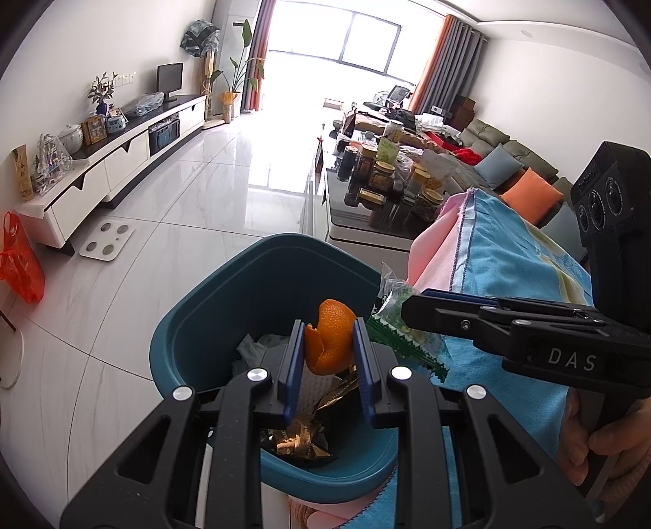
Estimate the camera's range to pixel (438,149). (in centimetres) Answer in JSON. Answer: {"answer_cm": 197.3}
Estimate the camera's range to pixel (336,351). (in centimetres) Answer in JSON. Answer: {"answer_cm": 11.0}
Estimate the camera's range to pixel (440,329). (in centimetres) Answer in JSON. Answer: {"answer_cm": 10.6}
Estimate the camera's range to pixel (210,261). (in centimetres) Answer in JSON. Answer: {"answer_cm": 101.7}
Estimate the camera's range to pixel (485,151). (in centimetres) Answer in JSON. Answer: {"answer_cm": 191.1}
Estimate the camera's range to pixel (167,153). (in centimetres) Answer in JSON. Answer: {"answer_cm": 155.7}
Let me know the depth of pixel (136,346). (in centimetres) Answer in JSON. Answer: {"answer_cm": 64.5}
